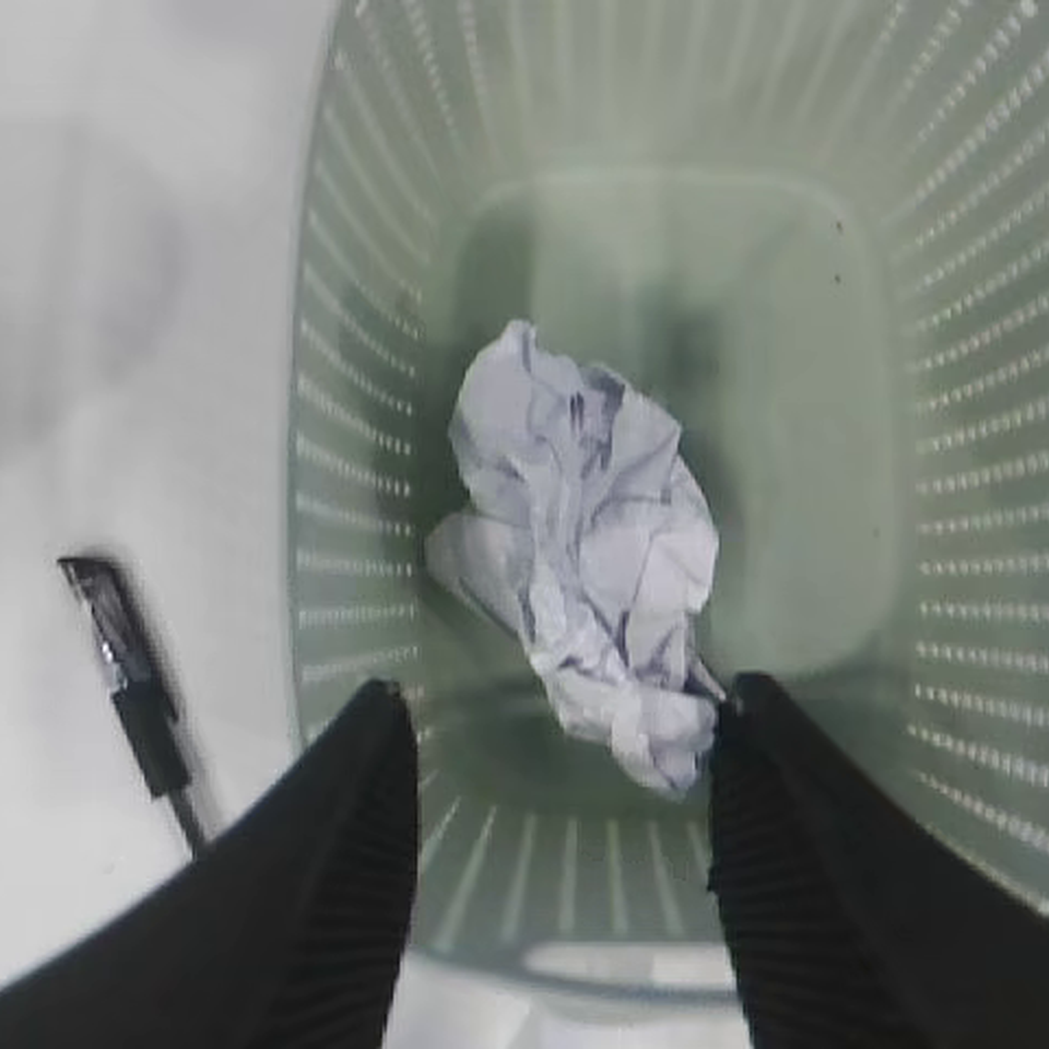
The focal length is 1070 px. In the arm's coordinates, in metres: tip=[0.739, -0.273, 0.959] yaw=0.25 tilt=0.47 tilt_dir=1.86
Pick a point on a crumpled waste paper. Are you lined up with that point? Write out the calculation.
Crumpled waste paper: pixel (586, 554)
Spot straight below the gripper: (561, 629)
Offset right in the picture ~ 0.006 m
Offset up in the picture ~ 0.016 m
Picture right, in the arm's axes = (cos(yaw), sin(yaw)) = (cos(0.25), sin(0.25)) = (0.969, 0.247)
Picture up, in the arm's axes = (-sin(yaw), cos(yaw)) = (-0.247, 0.969)
Move = offset right * picture right + offset up * picture up = 0.006 * (0.969, 0.247) + 0.016 * (-0.247, 0.969) = (0.002, 0.017) m
New position = tip + move = (0.739, -0.273) + (0.002, 0.017) = (0.741, -0.256) m
Length of the move = sqrt(0.002**2 + 0.017**2) = 0.017 m
Lined up (within 0.02 m)? 0.017 < 0.02, so yes
